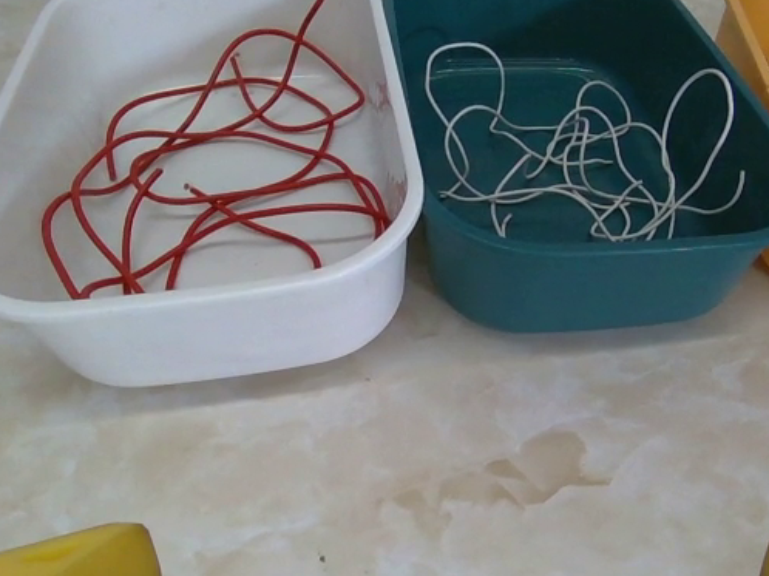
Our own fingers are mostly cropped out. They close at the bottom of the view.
1. how far is the hand from the white bin at pixel [233, 325] at the finger tips
0.134 metres.
2. What's the remaining forward stroke to the teal bin at pixel [619, 278]?
0.145 metres.
3. In the left-right direction, how far is the teal bin at pixel [619, 278] from the fingers?
Right by 0.060 metres.
